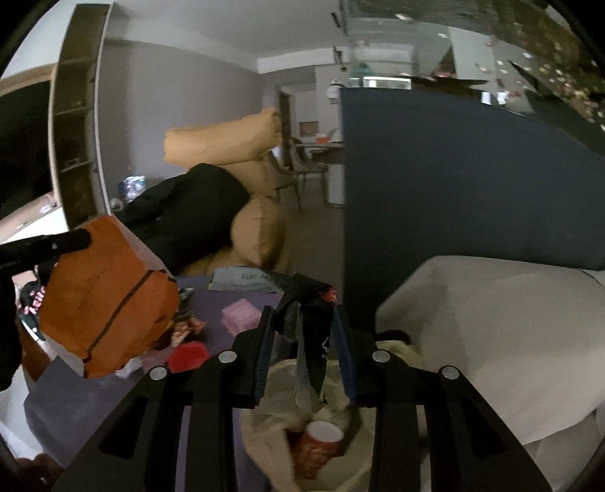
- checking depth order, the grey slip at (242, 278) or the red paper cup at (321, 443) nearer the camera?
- the grey slip
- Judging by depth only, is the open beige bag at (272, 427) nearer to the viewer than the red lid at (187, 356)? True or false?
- true
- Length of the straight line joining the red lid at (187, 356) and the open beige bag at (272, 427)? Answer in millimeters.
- 164 millimeters
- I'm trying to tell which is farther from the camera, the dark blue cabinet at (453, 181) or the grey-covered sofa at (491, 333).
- the dark blue cabinet
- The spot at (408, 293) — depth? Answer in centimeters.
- 39 centimeters
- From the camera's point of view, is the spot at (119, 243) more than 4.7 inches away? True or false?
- true
